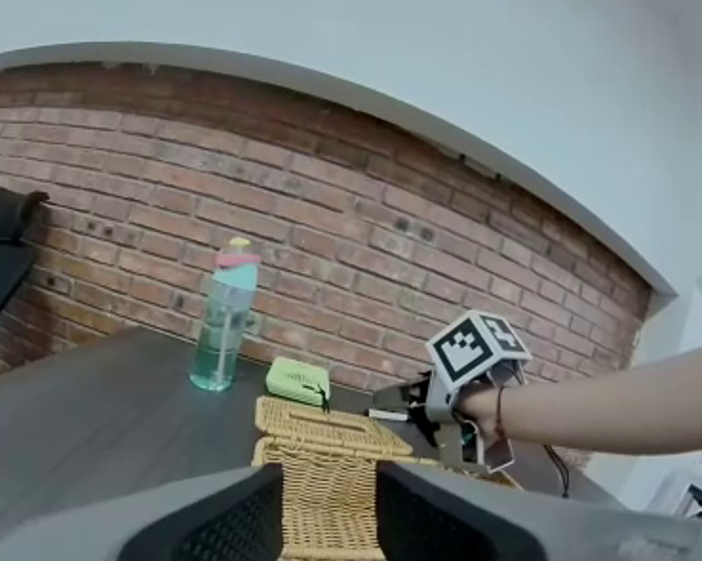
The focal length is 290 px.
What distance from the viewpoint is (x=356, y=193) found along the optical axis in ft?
2.380

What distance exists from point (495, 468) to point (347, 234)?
1.944 feet

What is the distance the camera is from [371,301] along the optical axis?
734 millimetres

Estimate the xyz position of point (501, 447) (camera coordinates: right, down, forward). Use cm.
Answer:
(16.7, 17.7, 26.0)

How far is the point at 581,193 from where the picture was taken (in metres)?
0.680

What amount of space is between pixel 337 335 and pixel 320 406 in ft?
0.689

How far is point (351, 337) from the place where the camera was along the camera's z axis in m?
0.726

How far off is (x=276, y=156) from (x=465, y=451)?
725 millimetres

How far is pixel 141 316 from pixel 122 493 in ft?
1.892

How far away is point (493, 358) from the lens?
0.825ft

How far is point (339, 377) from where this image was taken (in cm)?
72.2

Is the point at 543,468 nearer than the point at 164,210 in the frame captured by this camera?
Yes

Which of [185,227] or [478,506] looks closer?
[478,506]

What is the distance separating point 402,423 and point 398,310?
28.6cm

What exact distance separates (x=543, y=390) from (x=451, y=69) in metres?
0.731

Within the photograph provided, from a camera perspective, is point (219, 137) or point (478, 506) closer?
point (478, 506)

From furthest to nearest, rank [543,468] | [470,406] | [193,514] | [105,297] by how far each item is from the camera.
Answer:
1. [105,297]
2. [543,468]
3. [470,406]
4. [193,514]

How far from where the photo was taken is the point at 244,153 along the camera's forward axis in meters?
0.683

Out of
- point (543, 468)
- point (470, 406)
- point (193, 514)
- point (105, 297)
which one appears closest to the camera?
point (193, 514)

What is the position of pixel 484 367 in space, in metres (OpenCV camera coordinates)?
(0.129, 0.082, 0.254)

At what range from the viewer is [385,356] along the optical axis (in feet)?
2.427

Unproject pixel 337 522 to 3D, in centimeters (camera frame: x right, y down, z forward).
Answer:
(-1.3, 26.1, 24.5)

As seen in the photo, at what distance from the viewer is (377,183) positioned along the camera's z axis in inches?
28.86
